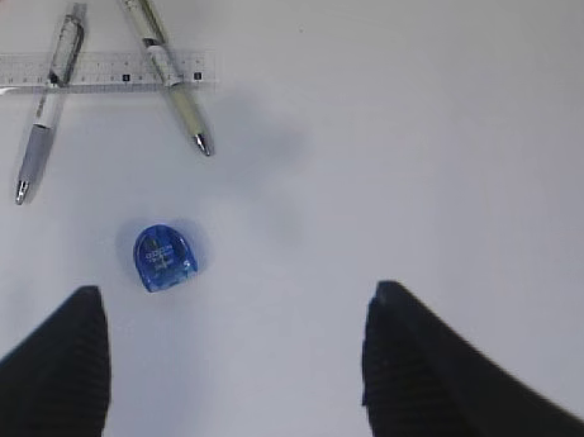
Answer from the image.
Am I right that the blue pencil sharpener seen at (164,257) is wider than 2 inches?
no

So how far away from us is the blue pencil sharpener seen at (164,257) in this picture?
approx. 15.7 inches

